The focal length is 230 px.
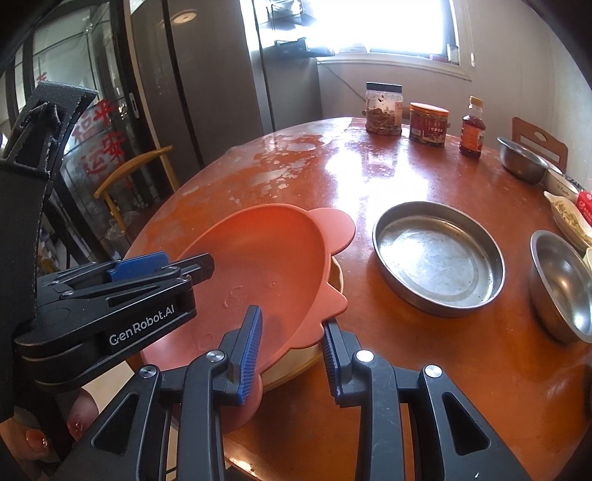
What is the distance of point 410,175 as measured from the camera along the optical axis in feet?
1.04

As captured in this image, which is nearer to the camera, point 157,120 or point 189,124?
point 189,124

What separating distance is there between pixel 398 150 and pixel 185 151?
122.0cm

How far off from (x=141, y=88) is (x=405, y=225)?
169.3 cm

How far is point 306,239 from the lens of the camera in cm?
15.3

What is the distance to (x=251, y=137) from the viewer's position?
90.1 cm

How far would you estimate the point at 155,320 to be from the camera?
0.08 m

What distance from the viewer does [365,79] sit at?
100.6 cm

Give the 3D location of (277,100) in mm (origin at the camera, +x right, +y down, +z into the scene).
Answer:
(-65, -688, 859)

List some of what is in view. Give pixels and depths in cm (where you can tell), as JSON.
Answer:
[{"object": "salmon-orange plate", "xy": [259, 255], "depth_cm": 17.3}, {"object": "cream plate", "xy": [336, 276]}, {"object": "bottle", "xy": [473, 130]}, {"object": "round steel pan", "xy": [440, 259], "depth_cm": 18.8}, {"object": "round table", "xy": [412, 342], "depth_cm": 14.0}]

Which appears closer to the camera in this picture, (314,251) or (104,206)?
(314,251)

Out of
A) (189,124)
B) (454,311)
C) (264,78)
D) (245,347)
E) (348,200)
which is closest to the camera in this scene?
(245,347)

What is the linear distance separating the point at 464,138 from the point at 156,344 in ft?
2.14

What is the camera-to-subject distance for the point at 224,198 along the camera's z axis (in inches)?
12.53

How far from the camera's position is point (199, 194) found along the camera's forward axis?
13.44 inches

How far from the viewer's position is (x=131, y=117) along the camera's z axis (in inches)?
41.97

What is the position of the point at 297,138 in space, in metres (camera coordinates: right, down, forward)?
(0.013, -0.277, 0.504)

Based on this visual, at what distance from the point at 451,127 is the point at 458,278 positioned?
1323 millimetres
